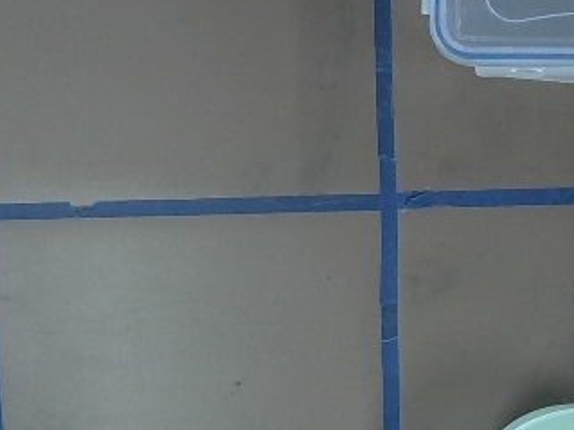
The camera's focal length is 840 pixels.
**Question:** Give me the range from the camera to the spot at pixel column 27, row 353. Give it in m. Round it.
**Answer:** 0.52

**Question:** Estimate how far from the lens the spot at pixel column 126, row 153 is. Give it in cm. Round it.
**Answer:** 51

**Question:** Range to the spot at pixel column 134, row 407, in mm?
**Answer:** 521

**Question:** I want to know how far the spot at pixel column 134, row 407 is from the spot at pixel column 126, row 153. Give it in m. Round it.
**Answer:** 0.16

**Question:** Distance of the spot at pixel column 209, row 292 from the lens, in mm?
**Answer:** 514

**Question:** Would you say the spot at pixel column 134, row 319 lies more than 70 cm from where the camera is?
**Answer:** No.

